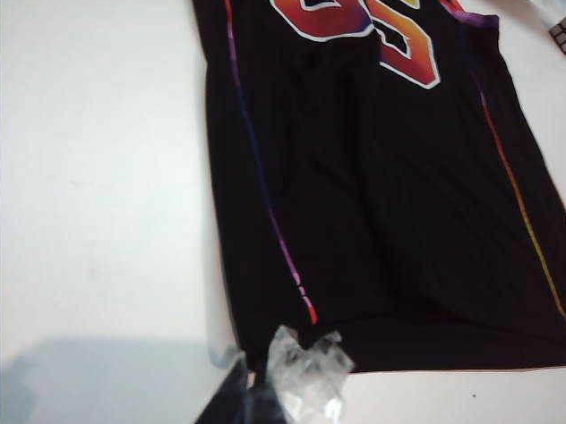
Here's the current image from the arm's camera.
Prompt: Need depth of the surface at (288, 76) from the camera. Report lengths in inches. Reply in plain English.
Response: From where the picture was taken, the surface at (288, 76) is about 11.1 inches away.

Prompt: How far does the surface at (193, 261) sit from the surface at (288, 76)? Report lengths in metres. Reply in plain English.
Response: Taking depth into account, the surface at (288, 76) and the surface at (193, 261) are 0.151 metres apart.

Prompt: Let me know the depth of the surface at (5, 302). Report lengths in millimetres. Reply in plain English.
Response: In camera coordinates, the surface at (5, 302) has a depth of 156 millimetres.

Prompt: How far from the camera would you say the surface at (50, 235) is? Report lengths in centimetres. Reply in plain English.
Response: Measured from the camera, the surface at (50, 235) is 17.4 centimetres away.

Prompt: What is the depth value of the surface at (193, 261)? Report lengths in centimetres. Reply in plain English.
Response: In camera coordinates, the surface at (193, 261) has a depth of 20.1 centimetres.

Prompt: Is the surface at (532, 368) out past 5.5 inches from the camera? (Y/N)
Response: Y

